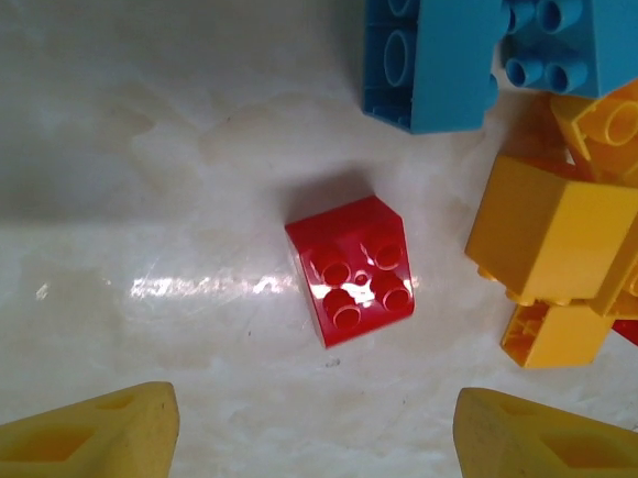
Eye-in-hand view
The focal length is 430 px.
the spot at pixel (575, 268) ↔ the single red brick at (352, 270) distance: 7.2 cm
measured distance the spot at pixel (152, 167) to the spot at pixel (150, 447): 7.2 cm
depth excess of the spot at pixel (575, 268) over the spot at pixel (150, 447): 5.7 cm
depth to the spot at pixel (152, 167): 11.8 cm
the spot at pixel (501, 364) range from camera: 19.5 cm
